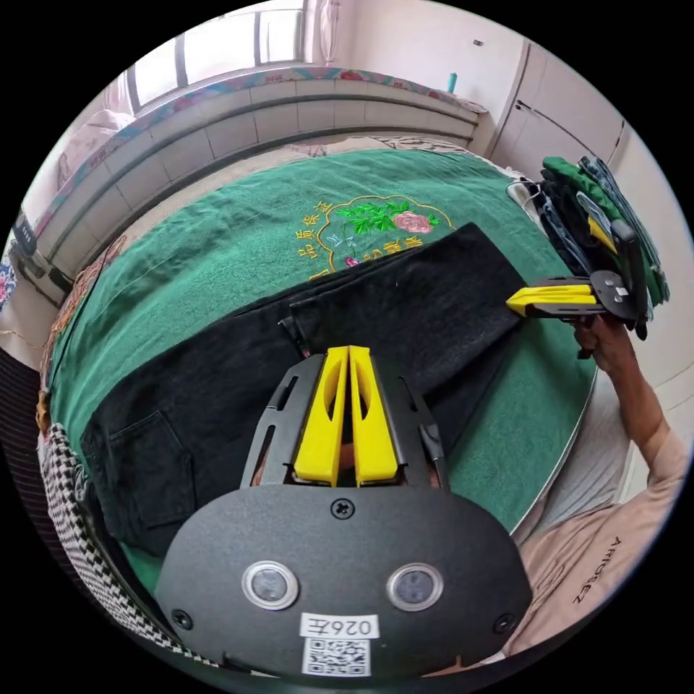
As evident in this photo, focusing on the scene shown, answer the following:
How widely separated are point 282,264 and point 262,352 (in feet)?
0.52

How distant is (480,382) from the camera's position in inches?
9.50

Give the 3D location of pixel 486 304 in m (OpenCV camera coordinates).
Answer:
(0.213, -0.076, 0.272)

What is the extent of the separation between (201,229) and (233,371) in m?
0.37

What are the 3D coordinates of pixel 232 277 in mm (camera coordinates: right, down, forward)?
(-197, -126, 294)

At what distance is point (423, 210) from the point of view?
1.251 feet

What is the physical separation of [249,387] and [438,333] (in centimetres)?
24.9

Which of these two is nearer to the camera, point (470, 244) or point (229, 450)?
point (229, 450)

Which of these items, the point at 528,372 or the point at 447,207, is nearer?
the point at 528,372

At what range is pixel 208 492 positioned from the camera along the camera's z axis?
17.3 centimetres

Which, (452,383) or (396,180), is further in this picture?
(396,180)

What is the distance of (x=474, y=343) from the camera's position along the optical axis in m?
0.25

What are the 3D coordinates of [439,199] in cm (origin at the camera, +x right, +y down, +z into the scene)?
(23.4, -40.0, 40.8)

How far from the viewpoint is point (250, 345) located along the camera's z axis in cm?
24.1

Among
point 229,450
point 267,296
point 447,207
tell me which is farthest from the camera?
point 447,207

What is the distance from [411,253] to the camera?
0.28 m

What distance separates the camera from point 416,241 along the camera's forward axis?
0.34 meters

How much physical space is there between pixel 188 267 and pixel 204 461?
370 mm

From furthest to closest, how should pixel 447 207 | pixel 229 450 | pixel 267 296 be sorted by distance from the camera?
pixel 447 207
pixel 267 296
pixel 229 450

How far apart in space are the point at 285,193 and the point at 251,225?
118 mm

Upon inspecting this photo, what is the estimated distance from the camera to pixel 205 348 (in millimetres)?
229

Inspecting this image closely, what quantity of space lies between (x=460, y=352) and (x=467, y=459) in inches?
5.62

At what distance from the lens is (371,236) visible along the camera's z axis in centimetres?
34.0
